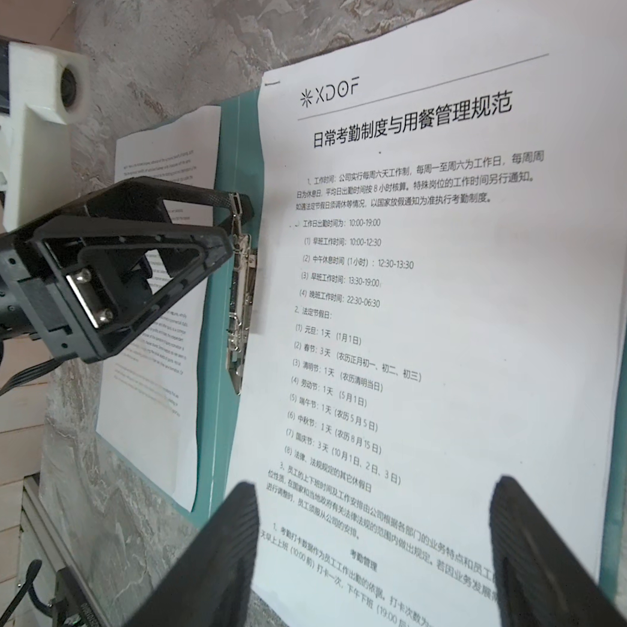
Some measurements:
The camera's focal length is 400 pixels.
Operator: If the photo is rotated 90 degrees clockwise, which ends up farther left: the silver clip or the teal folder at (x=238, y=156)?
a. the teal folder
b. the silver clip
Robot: b.
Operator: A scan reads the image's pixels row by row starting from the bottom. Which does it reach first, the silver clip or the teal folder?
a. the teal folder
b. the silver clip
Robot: b.
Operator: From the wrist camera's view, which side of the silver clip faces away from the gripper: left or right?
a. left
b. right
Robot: a.
